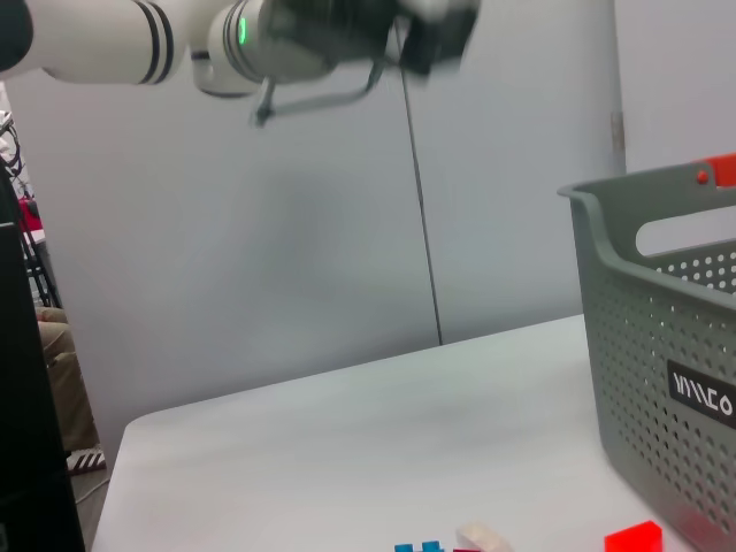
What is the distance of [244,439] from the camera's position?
2.095 feet

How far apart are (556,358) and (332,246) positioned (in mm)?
270

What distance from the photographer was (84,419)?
220.8 cm

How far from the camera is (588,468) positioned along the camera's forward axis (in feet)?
1.634

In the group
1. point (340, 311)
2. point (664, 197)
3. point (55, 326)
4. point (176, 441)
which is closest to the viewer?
point (664, 197)

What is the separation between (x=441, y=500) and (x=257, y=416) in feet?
0.847

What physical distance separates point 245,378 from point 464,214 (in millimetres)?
315

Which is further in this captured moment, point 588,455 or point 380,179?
point 380,179

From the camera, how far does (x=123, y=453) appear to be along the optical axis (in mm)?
652

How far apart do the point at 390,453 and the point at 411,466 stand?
0.095ft

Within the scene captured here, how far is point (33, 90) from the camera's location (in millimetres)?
696

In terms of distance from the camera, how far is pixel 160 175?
73.5cm

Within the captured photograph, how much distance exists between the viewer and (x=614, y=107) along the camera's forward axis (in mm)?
809

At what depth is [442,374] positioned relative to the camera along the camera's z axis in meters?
0.714

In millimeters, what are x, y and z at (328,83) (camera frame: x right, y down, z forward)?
(-49, -210, 747)

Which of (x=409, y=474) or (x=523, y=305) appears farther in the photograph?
(x=523, y=305)

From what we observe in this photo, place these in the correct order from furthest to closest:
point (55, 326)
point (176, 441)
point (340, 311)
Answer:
point (55, 326) → point (340, 311) → point (176, 441)

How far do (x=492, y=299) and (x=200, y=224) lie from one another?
351mm

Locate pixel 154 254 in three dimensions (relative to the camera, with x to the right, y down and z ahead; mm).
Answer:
(-236, -26, 751)

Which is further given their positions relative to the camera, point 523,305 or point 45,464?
point 523,305

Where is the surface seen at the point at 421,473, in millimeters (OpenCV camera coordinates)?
(35, 146, 527)

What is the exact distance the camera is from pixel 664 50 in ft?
2.472

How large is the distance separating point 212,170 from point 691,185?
46.8cm
